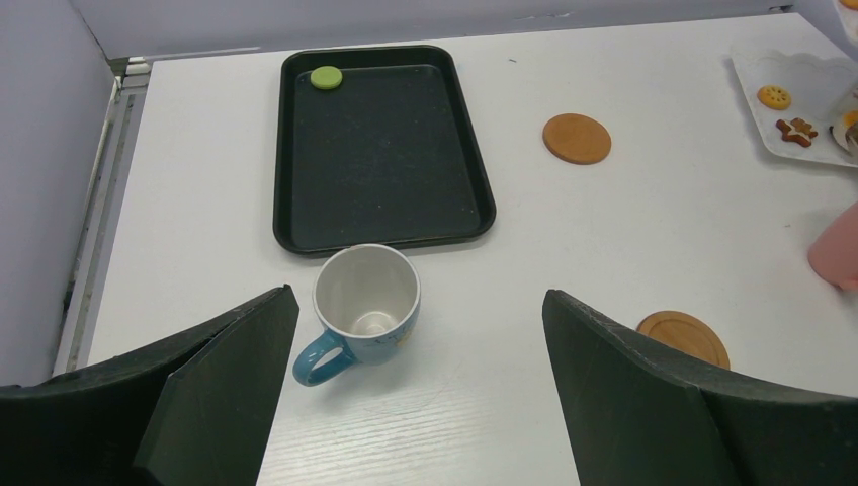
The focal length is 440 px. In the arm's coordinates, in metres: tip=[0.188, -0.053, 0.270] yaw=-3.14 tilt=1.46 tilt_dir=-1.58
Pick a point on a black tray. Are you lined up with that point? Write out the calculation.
Black tray: pixel (382, 181)
Going straight down, the gripper lands at: (417, 435)
Gap right in the image ≈ -0.051 m
Gap up in the image ≈ 0.283 m
Image right, in the arm's axes = (cos(yaw), sin(yaw)) = (cos(-3.14), sin(-3.14)) = (-1.000, -0.002)
Image up, in the arm's axes = (-sin(yaw), cos(yaw)) = (0.002, -1.000)
Move = gap right × image right + gap up × image up = -0.051 × (-1.000, -0.002) + 0.283 × (0.002, -1.000) = (0.052, -0.283) m
Target = tip + move = (0.188, -0.053) + (0.052, -0.283) = (0.240, -0.336) m
Distance to move = √(0.052² + (-0.283)²) = 0.288 m
Lined up (within 0.02 m)? 0.288 ≥ 0.02, so no
